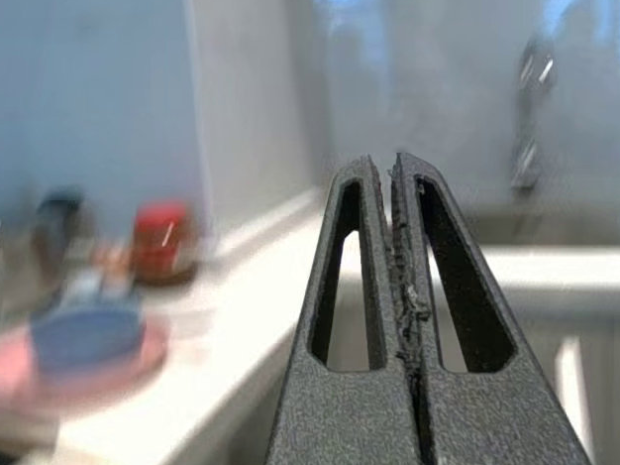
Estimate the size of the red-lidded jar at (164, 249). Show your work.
True size ≈ 12.0 cm
Edges: (164, 201), (164, 285)
Size in the image = 285 − 201 = 84 px
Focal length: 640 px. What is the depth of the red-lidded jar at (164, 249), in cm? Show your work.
Depth = focal length × true size / size in the image = 640 × 12.0 / 84 = 91.4 cm
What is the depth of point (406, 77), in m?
1.494
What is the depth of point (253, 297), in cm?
85.2
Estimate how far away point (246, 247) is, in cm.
101.3
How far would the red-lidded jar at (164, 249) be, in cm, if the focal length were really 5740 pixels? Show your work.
Depth = focal length × true size / size in the image = 5740 × 12.0 / 84 = 820.0 cm
